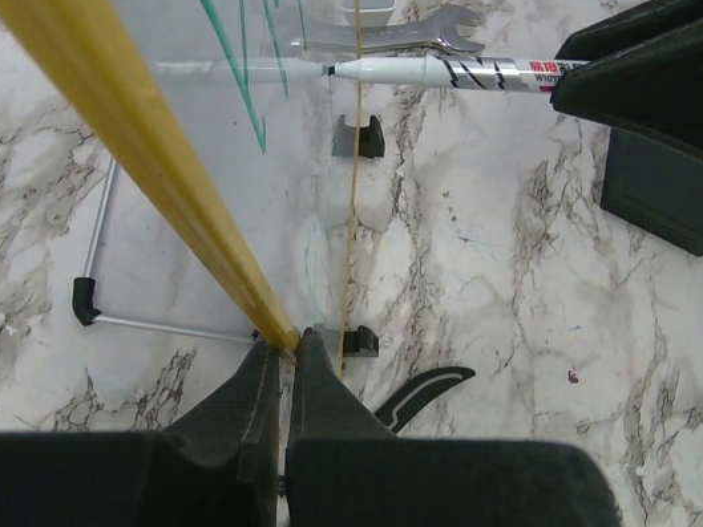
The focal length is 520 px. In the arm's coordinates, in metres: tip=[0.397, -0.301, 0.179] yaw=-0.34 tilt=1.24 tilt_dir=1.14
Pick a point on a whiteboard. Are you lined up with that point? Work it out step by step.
Whiteboard: at (238, 12)
Going straight down, the gripper lands at: (235, 408)
Gap right in the image: about -0.024 m
Gap up in the image: about 0.051 m
Image right, in the arm's axes = (cos(yaw), sin(yaw)) = (cos(-0.34), sin(-0.34)) = (0.943, -0.333)
Image up, in the arm's axes = (-sin(yaw), cos(yaw)) = (0.333, 0.943)
Move = gap right * image right + gap up * image up = -0.024 * (0.943, -0.333) + 0.051 * (0.333, 0.943) = (-0.006, 0.056) m
New position = tip + move = (0.397, -0.301) + (-0.006, 0.056) = (0.391, -0.245) m
Distance to move = sqrt((-0.006)^2 + 0.056^2) = 0.056 m
Lined up (within 0.02 m)? 0.056 >= 0.02, so no
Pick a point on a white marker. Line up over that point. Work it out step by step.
White marker: at (436, 72)
Going straight down, the gripper lands at: (235, 408)
Gap right in the image: about 0.041 m
Gap up in the image: about 0.086 m
Image right, in the arm's axes = (cos(yaw), sin(yaw)) = (cos(-0.34), sin(-0.34)) = (0.943, -0.333)
Image up, in the arm's axes = (-sin(yaw), cos(yaw)) = (0.333, 0.943)
Move = gap right * image right + gap up * image up = 0.041 * (0.943, -0.333) + 0.086 * (0.333, 0.943) = (0.067, 0.067) m
New position = tip + move = (0.397, -0.301) + (0.067, 0.067) = (0.464, -0.234) m
Distance to move = sqrt(0.067^2 + 0.067^2) = 0.095 m
Lined up to begin with (within 0.02 m)? 0.095 >= 0.02, so no
